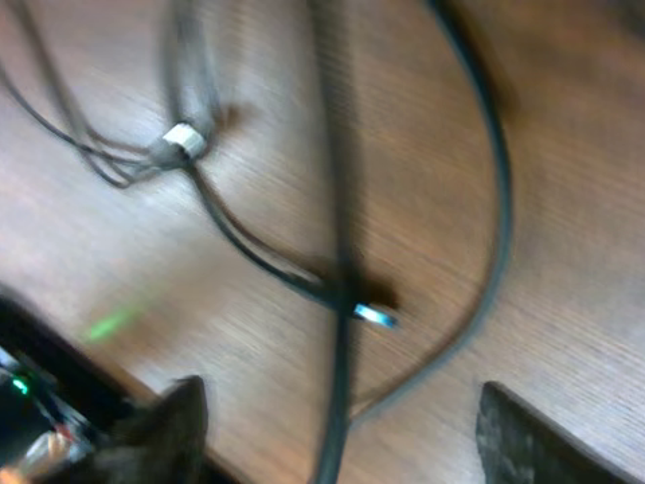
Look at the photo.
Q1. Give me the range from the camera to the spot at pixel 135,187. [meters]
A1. 0.221

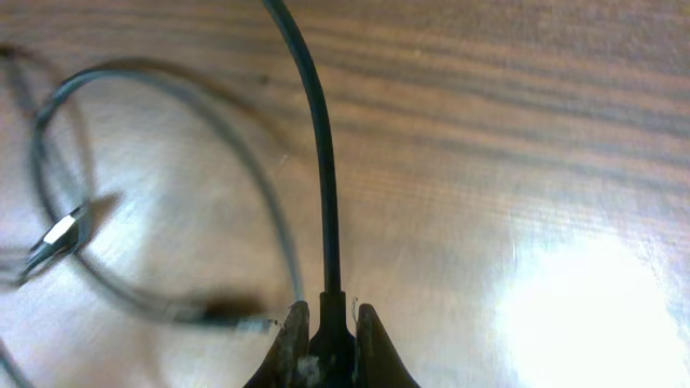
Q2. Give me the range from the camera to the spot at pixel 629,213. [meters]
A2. 0.122

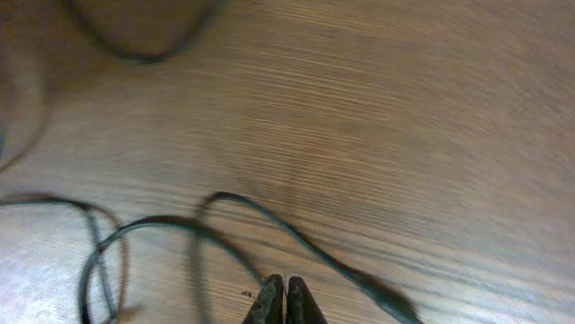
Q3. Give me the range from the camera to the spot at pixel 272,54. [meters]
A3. 0.188

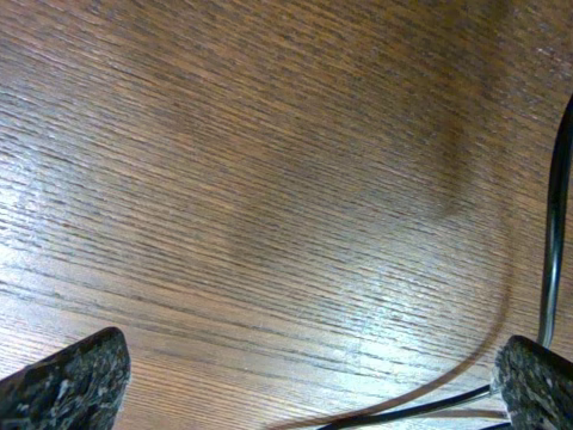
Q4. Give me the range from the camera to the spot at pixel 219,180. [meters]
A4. 0.108

